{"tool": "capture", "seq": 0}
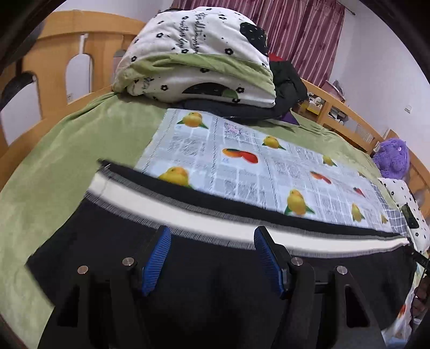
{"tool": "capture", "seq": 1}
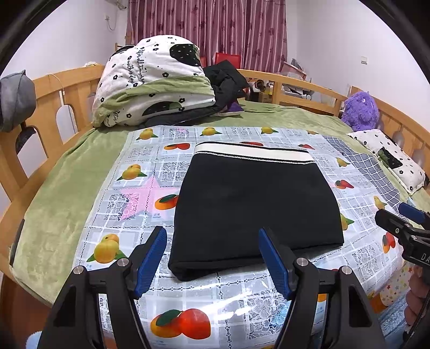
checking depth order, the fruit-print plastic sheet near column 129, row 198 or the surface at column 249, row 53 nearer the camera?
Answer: the fruit-print plastic sheet near column 129, row 198
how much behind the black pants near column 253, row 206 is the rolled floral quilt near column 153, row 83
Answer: 0.289 m
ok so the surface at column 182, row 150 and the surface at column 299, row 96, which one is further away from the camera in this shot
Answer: the surface at column 299, row 96
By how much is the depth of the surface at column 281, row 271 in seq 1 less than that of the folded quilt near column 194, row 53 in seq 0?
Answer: 0.325 m
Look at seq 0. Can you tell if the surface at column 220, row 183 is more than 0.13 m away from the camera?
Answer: yes
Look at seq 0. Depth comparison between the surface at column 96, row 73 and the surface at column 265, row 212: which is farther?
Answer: the surface at column 96, row 73
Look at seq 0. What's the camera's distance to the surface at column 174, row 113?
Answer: 0.433 m
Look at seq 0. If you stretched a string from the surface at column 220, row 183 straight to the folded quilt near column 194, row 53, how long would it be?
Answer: 0.430 m
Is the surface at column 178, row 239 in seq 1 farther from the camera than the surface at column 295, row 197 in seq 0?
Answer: no
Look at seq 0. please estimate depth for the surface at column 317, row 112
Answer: 1.386 m
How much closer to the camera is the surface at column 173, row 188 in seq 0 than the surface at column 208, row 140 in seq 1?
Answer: 0.338 m
